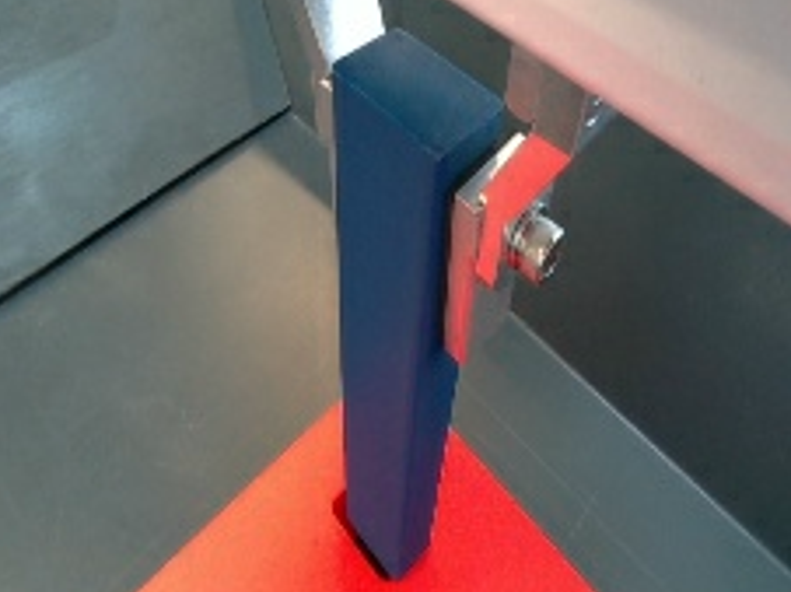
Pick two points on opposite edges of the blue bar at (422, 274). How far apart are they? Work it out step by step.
Actual span ~ 14.5 cm
Endpoints: (416, 43), (430, 540)
Apparent span = sqrt((430 - 416)**2 + (540 - 43)**2) = 497 px
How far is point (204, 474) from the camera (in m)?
0.29
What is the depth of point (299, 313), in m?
0.34
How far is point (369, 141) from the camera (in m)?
0.12
